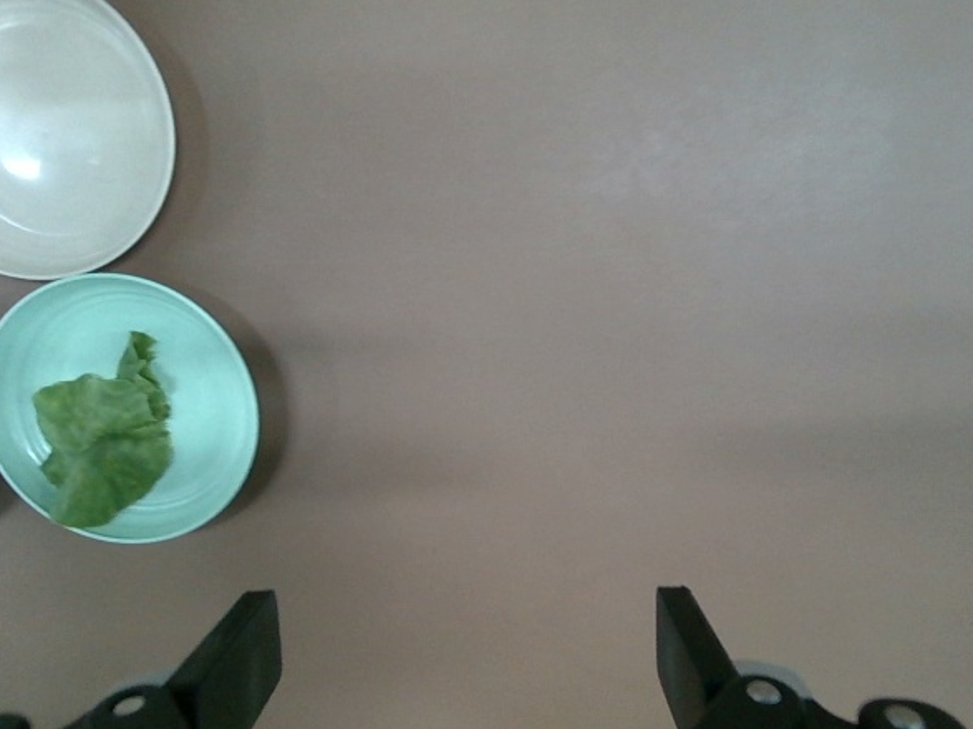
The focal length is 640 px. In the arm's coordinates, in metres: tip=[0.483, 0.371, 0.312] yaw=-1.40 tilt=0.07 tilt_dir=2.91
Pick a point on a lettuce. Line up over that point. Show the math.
Lettuce: at (101, 443)
Spot straight below the gripper: (503, 370)
Offset right in the picture ≈ -0.284 m
Offset up in the picture ≈ -0.044 m
Picture right, in the arm's axes = (cos(yaw), sin(yaw)) = (cos(-1.40), sin(-1.40)) = (0.170, -0.985)
Picture up, in the arm's axes = (-sin(yaw), cos(yaw)) = (0.985, 0.170)
Move = offset right * picture right + offset up * picture up = -0.284 * (0.170, -0.985) + (-0.044) * (0.985, 0.170) = (-0.092, 0.272) m
New position = tip + move = (0.483, 0.371) + (-0.092, 0.272) = (0.391, 0.643) m
Length of the move = sqrt((-0.092)^2 + 0.272^2) = 0.287 m
Already lined up (within 0.02 m)? 0.287 >= 0.02, so no
